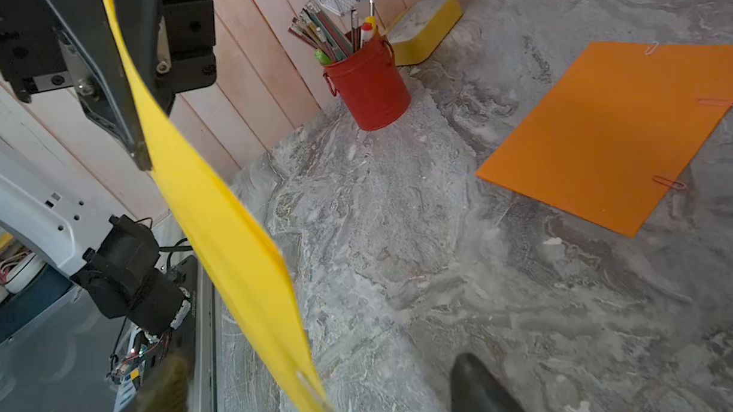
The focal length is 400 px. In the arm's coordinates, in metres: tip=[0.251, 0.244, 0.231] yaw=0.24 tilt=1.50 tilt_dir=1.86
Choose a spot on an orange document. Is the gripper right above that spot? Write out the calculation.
Orange document: at (606, 141)
Going straight down, the gripper lands at: (324, 379)
Offset right in the picture ≈ 0.171 m
Offset up in the picture ≈ 0.263 m
Picture right, in the arm's axes = (cos(yaw), sin(yaw)) = (cos(0.24), sin(0.24)) = (0.971, 0.238)
Picture up, in the arm's axes = (-sin(yaw), cos(yaw)) = (-0.238, 0.971)
Move = offset right × picture right + offset up × picture up = 0.171 × (0.971, 0.238) + 0.263 × (-0.238, 0.971) = (0.103, 0.296) m
Target = tip + move = (0.251, 0.244) + (0.103, 0.296) = (0.354, 0.540) m
Length of the move = √(0.103² + 0.296²) = 0.313 m
Lined up (within 0.02 m)? 0.313 ≥ 0.02, so no
